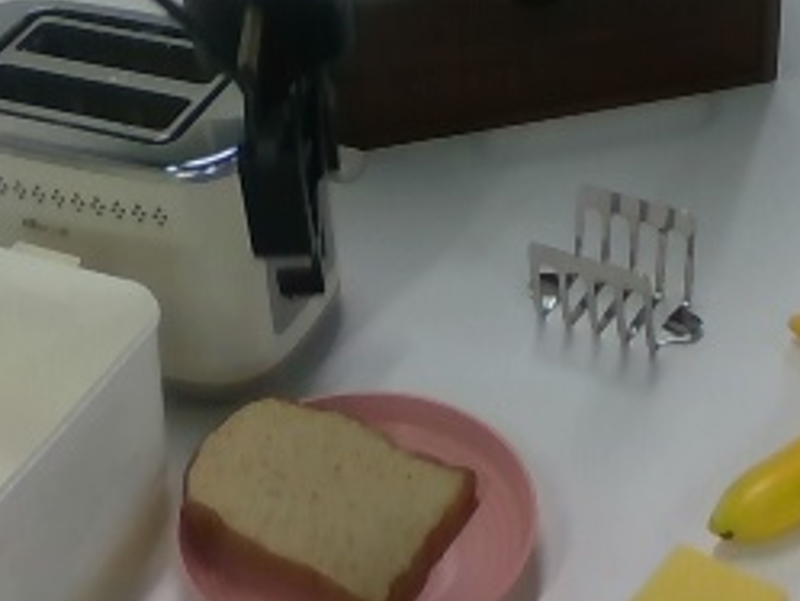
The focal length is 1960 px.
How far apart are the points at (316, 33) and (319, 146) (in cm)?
6.1
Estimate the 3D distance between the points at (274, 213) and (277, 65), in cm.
6.4
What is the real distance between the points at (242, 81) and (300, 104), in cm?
3.0
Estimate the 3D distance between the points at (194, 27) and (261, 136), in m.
0.055
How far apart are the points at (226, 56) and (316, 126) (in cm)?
5.8
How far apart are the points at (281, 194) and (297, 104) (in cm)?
4.0
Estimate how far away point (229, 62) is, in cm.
83.7
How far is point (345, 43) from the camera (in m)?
0.846
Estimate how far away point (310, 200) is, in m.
0.866
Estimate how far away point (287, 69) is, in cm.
83.4
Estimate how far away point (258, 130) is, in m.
0.848
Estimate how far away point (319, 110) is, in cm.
86.6
